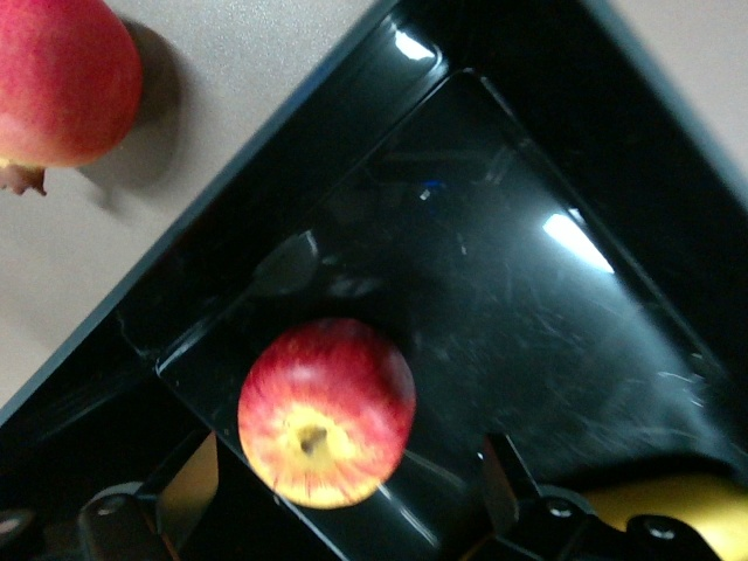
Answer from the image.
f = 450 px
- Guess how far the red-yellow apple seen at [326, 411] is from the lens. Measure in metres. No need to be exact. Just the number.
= 0.16
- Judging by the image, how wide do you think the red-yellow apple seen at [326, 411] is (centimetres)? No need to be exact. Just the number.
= 7
